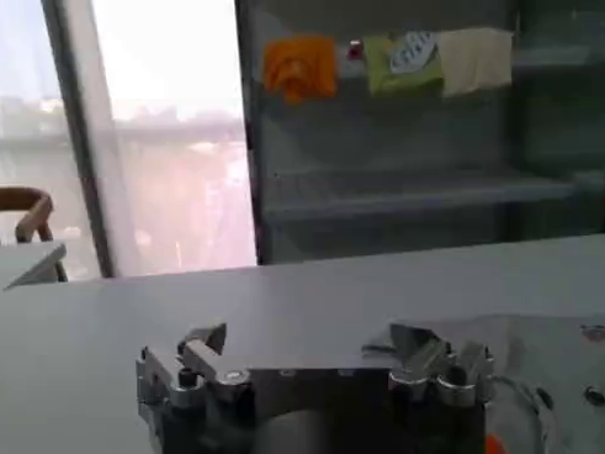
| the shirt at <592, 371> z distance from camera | 1 foot |
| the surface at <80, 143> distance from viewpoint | 5 feet |
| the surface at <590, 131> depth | 4 feet |
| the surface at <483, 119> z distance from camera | 5 feet |
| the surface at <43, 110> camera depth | 5 feet |
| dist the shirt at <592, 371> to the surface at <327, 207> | 3 feet |
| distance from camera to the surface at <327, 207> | 4 feet |
